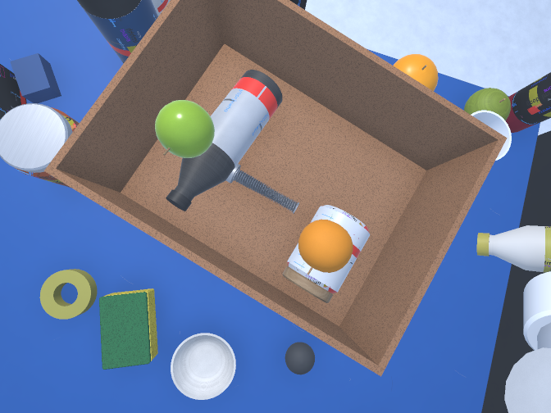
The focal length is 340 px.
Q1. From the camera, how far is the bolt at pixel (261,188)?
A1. 20.0 in.

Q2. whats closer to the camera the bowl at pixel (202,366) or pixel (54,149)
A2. Pixel (54,149).

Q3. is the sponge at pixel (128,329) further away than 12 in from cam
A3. Yes.

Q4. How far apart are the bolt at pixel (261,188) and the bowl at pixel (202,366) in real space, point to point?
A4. 10.6 in.

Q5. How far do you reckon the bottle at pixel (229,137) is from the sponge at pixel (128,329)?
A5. 11.3 in.

